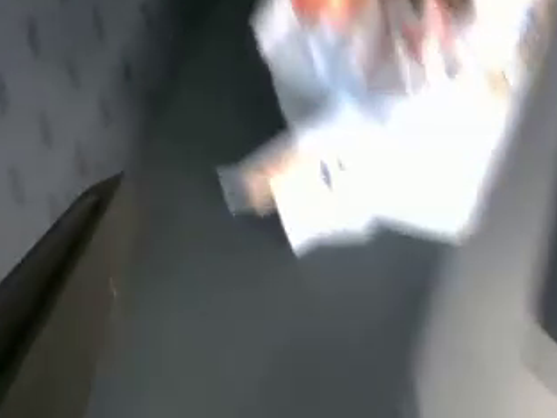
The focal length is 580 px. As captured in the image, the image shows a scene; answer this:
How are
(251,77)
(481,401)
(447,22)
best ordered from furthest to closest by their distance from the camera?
(251,77)
(481,401)
(447,22)

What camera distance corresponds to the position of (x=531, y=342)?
22.6 cm

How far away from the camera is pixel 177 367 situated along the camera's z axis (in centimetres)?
25.4

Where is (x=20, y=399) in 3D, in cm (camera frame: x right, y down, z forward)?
(-3.4, 2.5, 7.8)

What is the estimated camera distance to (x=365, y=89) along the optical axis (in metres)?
0.164

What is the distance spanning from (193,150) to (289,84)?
4.82 inches

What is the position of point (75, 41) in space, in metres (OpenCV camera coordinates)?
(-0.084, -0.070, 0.252)

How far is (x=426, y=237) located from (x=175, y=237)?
0.114m

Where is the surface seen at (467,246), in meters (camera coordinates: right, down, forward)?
(0.079, 0.016, 0.244)

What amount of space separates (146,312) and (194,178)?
0.067 m

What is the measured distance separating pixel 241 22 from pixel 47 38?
109 mm

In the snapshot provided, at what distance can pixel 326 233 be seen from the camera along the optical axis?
25.9 centimetres

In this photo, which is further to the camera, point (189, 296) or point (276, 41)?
point (189, 296)

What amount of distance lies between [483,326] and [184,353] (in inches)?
4.96

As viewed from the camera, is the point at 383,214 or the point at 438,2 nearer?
the point at 438,2

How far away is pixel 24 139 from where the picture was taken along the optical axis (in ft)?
0.785

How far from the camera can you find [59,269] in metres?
0.099

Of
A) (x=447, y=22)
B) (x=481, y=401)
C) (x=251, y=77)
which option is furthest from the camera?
(x=251, y=77)

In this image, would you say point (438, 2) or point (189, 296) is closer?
point (438, 2)

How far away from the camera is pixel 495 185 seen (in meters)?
0.250

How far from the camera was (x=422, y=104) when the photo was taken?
0.520 ft

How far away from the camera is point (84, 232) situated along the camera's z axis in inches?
4.21

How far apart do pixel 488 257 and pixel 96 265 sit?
180 mm
